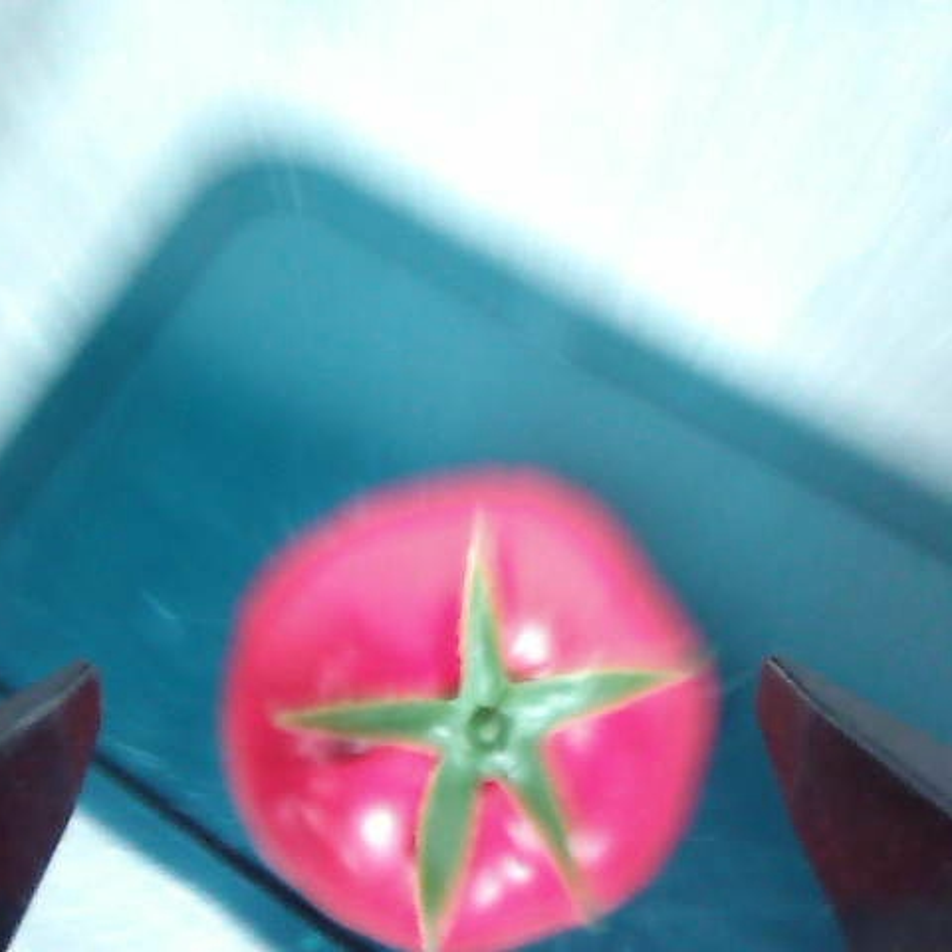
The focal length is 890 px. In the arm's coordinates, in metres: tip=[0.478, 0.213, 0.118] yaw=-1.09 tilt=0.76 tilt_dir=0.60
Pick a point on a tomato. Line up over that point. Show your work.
Tomato: at (473, 699)
Spot straight below the gripper: (438, 693)
Gap right in the image ≈ 0.005 m
Gap up in the image ≈ -0.001 m
Image right, in the arm's axes = (cos(yaw), sin(yaw)) = (cos(-1.09), sin(-1.09)) = (0.462, -0.887)
Image up, in the arm's axes = (-sin(yaw), cos(yaw)) = (0.887, 0.462)
Move = gap right × image right + gap up × image up = 0.005 × (0.462, -0.887) + (-0.001) × (0.887, 0.462) = (0.001, -0.005) m
Goal = tip + move = (0.478, 0.213) + (0.001, -0.005) = (0.479, 0.208) m
Length of the move = √(0.001² + (-0.005)²) = 0.005 m
Lined up to begin with (within 0.02 m)? 0.005 < 0.02, so yes
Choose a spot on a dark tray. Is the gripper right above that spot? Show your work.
Dark tray: at (308, 348)
Spot straight below the gripper: (438, 693)
Gap right in the image ≈ -0.037 m
Gap up in the image ≈ 0.091 m
Image right, in the arm's axes = (cos(yaw), sin(yaw)) = (cos(-1.09), sin(-1.09)) = (0.462, -0.887)
Image up, in the arm's axes = (-sin(yaw), cos(yaw)) = (0.887, 0.462)
Move = gap right × image right + gap up × image up = -0.037 × (0.462, -0.887) + 0.091 × (0.887, 0.462) = (0.064, 0.075) m
Goal = tip + move = (0.478, 0.213) + (0.064, 0.075) = (0.542, 0.288) m
Length of the move = √(0.064² + 0.075²) = 0.099 m
Lined up (within 0.02 m)? 0.099 ≥ 0.02, so no
